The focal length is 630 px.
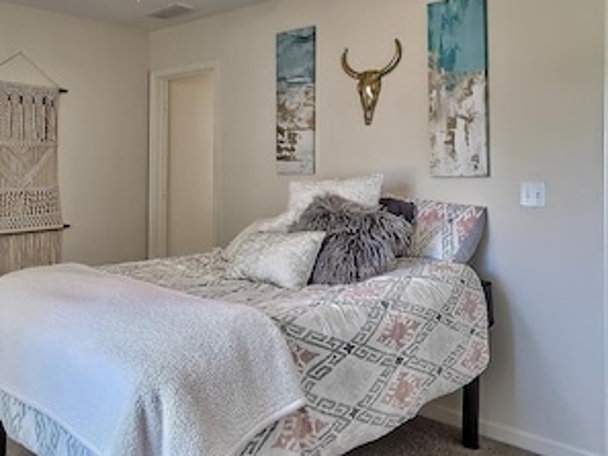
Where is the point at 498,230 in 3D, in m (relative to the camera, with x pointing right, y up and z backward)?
(0.92, 0.00, -3.19)

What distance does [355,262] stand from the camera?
2.72m

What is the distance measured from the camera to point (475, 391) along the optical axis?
3.09 meters

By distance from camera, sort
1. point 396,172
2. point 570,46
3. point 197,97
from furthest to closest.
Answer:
point 197,97 > point 396,172 > point 570,46

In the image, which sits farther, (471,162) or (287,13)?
(287,13)

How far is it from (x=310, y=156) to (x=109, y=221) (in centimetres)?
174

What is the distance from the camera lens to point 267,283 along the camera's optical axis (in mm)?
2657

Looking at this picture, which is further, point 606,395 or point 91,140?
point 91,140

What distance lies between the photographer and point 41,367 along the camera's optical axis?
187 centimetres

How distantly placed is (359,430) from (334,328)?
14.5 inches

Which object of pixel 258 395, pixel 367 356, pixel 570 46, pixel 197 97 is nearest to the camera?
pixel 258 395

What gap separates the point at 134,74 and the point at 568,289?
3.36m

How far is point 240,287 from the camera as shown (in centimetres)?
257

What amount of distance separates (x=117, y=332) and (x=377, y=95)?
7.43ft

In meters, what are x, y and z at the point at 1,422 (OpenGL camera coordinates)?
(-1.16, -0.74, -2.37)

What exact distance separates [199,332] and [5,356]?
758 millimetres

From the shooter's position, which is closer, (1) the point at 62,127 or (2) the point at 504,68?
(2) the point at 504,68

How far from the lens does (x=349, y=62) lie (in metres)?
3.65

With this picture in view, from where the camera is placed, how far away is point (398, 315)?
8.10ft

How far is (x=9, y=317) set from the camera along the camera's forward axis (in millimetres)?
2063

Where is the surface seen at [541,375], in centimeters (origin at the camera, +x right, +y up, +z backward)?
(107, -66, -314)

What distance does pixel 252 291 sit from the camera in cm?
250

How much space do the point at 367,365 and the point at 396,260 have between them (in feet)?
2.53
